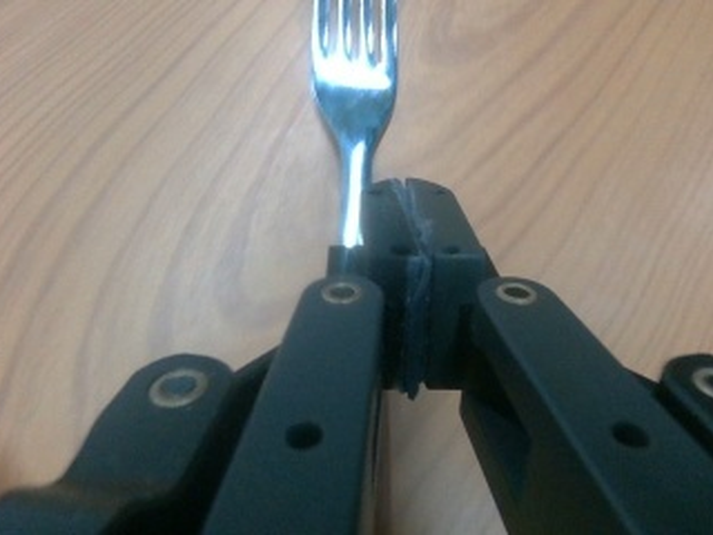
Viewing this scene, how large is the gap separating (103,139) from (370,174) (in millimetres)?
70

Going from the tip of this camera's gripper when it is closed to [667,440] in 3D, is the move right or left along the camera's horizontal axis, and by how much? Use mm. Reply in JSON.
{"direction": "right", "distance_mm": 26}

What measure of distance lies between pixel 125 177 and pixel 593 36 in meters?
0.143

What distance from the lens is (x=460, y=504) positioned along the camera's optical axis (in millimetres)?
122

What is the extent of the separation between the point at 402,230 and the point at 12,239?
98 mm

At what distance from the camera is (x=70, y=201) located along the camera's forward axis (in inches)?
4.86

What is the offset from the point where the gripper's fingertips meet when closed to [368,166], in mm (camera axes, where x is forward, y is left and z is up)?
(23, 4, 23)

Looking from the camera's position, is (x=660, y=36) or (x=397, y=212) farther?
(x=660, y=36)

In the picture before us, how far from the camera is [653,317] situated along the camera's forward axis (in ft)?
0.442

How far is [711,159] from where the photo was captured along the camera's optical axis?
5.70 inches

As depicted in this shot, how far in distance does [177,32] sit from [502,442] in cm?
13.0

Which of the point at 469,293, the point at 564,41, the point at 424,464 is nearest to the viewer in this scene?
the point at 469,293

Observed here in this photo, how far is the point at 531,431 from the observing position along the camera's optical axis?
6.2 centimetres

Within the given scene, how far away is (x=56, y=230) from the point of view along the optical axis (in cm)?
12.2

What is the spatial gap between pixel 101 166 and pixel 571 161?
0.424ft

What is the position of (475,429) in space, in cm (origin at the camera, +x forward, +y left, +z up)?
(8.4, -2.1, -2.8)

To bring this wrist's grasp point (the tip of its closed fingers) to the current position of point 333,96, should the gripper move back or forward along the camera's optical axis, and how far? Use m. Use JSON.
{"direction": "forward", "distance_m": 0.025}

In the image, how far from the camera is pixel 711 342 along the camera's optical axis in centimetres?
13.5

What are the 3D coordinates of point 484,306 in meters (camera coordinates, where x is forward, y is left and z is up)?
(0.077, -0.020, -0.006)

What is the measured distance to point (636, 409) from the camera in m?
0.056

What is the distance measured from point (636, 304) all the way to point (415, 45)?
0.098 meters

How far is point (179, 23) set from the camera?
0.133 m

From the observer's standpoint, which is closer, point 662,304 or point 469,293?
point 469,293

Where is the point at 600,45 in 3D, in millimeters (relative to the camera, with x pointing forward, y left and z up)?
(147, -76, 69)

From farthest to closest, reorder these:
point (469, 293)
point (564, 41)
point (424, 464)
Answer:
point (564, 41), point (424, 464), point (469, 293)

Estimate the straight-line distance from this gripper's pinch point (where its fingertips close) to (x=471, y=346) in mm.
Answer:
31

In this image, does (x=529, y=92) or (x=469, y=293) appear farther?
(x=529, y=92)
